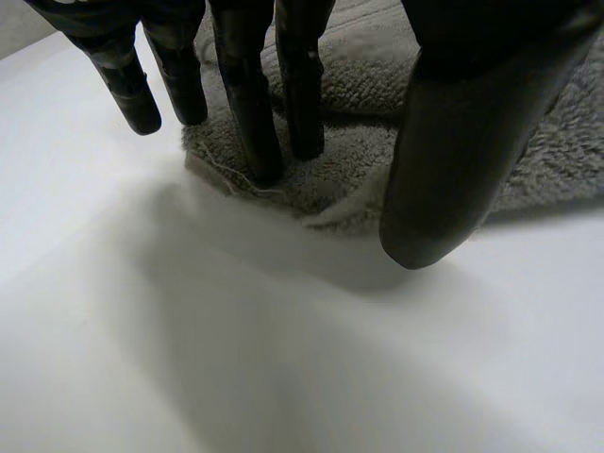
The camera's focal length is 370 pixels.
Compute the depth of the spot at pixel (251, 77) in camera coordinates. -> Approximately 14.3 cm.
